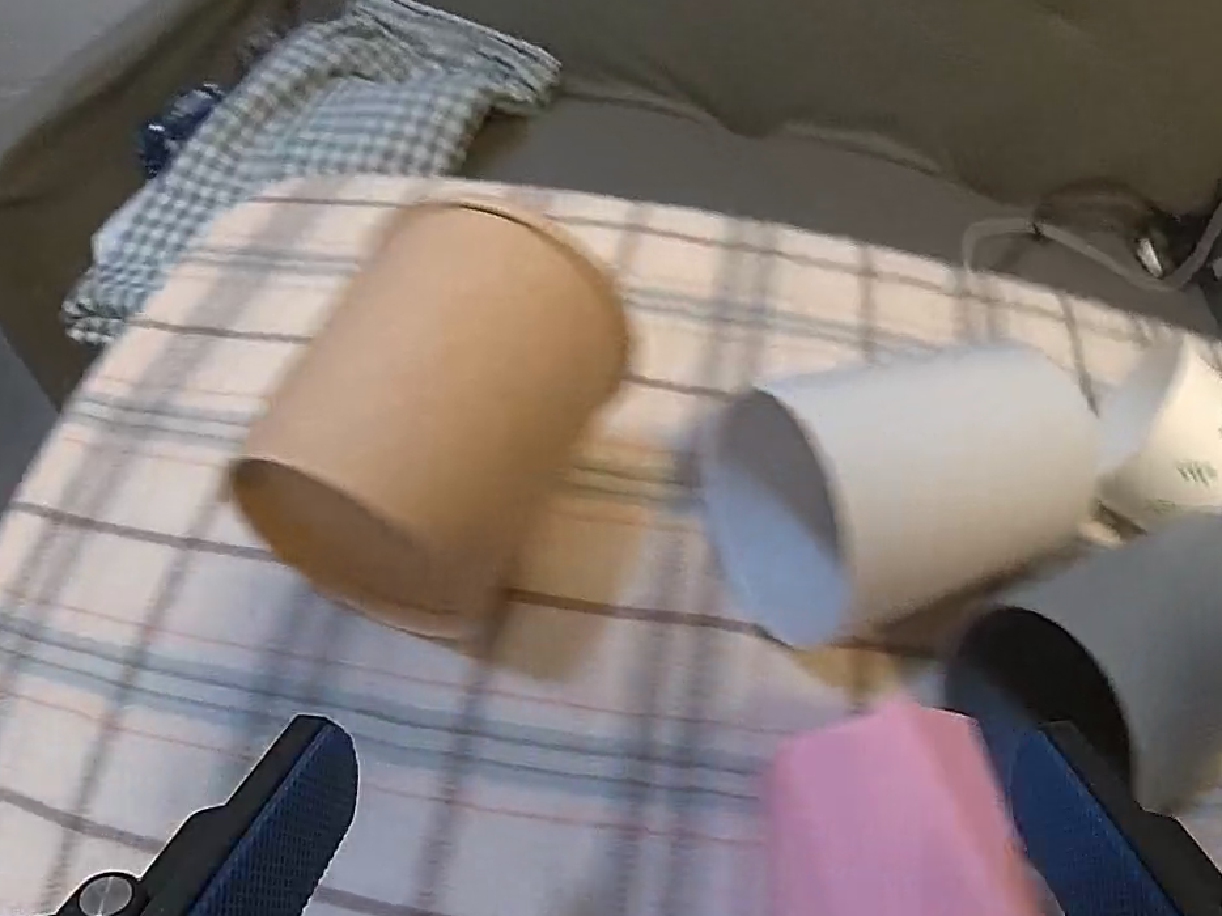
[request] To push the grey cup at x=1157, y=651 toward the brown cup at x=437, y=422, should I put my hand on the left or right side of the grey cup at x=1157, y=651, as seen from the camera?
[reply] right
[request] If a robot told to pick up whichever of the grey cup at x=1157, y=651 or the brown cup at x=437, y=422 is on the left grabbed the wrong one, which did it grab?
[reply] the grey cup
[request] To turn away from the white cup at x=908, y=507, should the wrist camera pan right or left?
[reply] left
